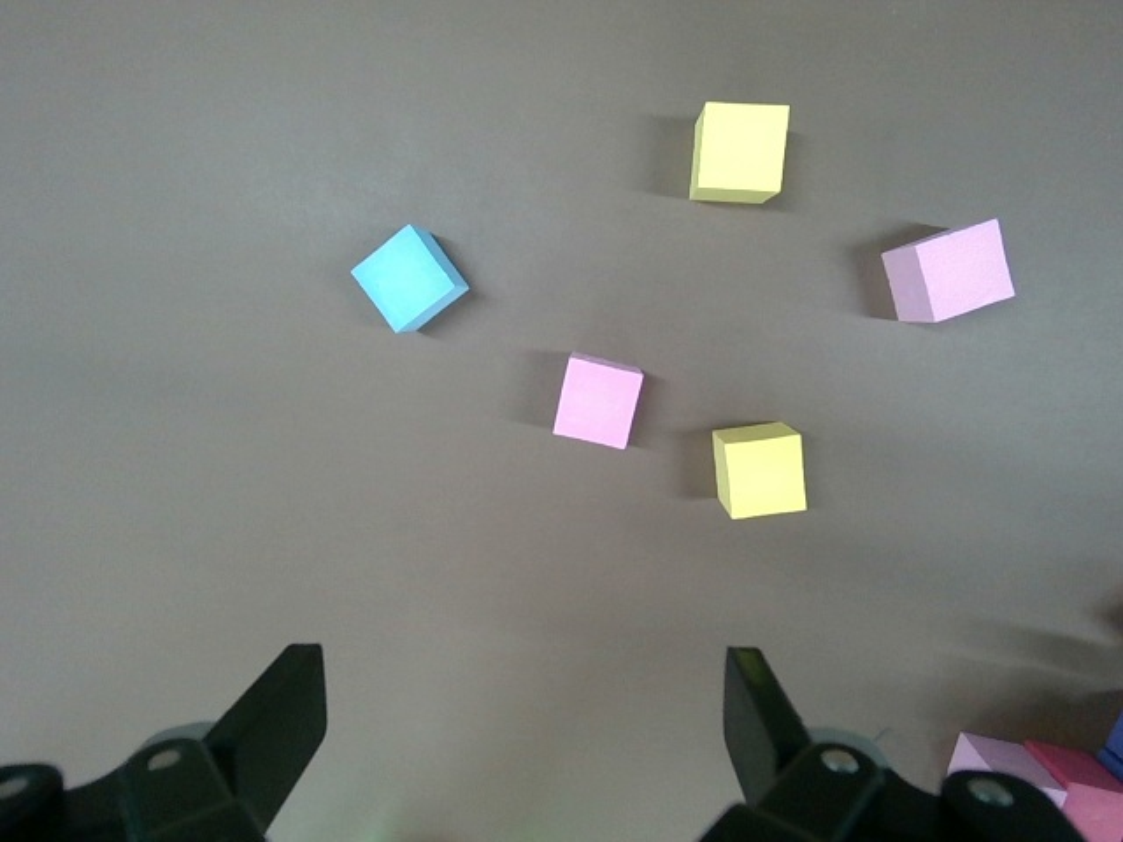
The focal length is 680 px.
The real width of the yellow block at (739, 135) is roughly 6 centimeters.
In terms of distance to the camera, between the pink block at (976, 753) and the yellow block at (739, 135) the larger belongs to the pink block.
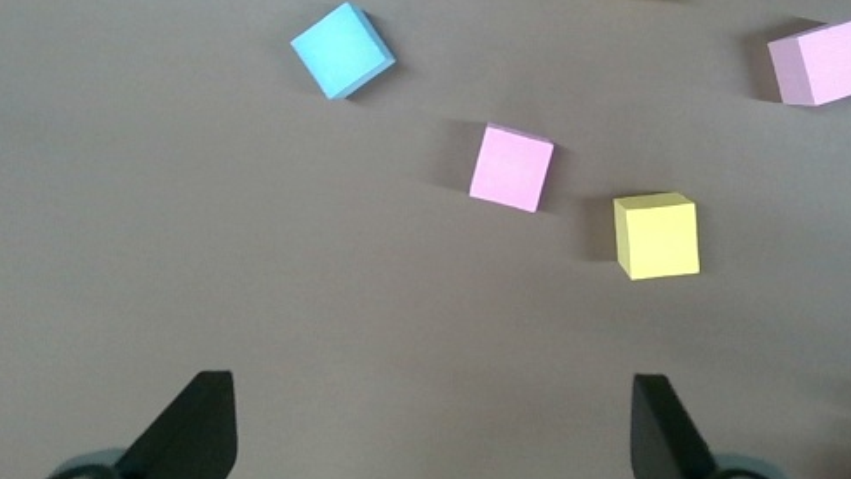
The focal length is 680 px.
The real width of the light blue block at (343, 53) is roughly 6 centimeters.
